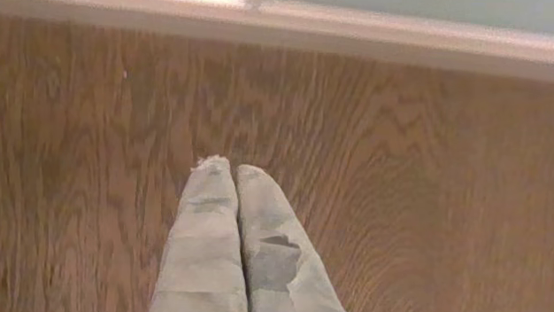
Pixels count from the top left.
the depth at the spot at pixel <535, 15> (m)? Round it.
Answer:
Approx. 0.52 m.
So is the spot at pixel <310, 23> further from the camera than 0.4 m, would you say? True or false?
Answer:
True.
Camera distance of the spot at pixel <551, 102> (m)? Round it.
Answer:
Approx. 0.67 m.
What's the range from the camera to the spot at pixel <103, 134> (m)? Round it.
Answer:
Approx. 0.56 m.
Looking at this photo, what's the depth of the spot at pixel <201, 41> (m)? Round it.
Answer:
Approx. 0.59 m.
